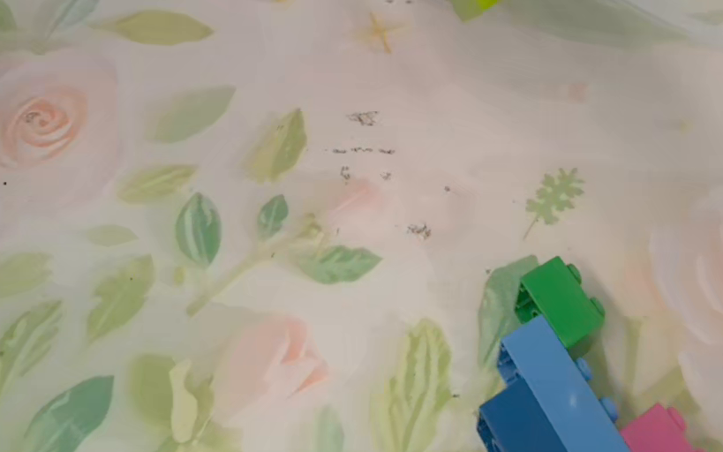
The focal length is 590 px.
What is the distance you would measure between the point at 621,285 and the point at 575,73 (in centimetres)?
12.0

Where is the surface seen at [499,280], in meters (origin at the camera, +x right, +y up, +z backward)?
(0.063, -0.023, -0.262)

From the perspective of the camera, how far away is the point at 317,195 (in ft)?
0.971

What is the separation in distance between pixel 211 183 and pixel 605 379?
20.0 centimetres

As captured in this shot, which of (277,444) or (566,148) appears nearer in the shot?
(277,444)

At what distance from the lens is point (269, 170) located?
1.004ft

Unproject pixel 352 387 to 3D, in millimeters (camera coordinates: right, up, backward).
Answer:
(-1, -61, -252)

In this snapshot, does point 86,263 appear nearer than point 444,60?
Yes

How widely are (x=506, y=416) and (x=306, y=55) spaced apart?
0.704 feet

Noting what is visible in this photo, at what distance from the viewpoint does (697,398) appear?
0.226 meters

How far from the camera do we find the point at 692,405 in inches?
8.87

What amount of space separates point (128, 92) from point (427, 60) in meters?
0.156

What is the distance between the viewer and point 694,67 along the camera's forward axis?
11.94 inches

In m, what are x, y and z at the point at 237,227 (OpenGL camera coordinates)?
(-0.053, 0.000, -0.294)

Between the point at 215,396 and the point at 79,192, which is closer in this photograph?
the point at 215,396

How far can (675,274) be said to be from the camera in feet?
0.824

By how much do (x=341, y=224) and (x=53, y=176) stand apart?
0.139m

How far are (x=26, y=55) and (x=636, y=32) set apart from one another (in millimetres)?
339

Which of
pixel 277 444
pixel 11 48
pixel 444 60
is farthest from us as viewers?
pixel 11 48

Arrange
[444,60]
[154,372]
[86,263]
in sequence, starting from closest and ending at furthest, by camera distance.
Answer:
[154,372] → [86,263] → [444,60]

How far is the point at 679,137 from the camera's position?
0.283m

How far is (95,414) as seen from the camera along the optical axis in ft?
0.865

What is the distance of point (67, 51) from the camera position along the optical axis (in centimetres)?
35.9
